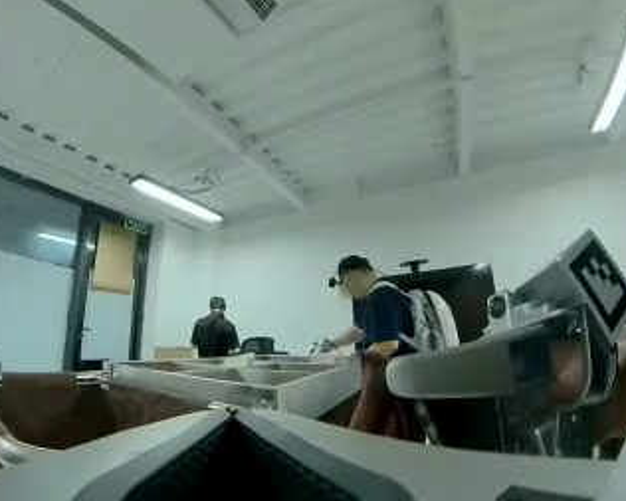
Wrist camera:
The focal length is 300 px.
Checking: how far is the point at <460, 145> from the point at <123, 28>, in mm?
About 2997 mm.

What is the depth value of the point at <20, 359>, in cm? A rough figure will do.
About 191 cm.

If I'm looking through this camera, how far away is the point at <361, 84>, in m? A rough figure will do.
About 2.28 m.

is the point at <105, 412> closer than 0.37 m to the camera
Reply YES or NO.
NO.

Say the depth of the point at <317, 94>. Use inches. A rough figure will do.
About 92 in.

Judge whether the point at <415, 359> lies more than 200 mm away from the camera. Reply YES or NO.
NO.

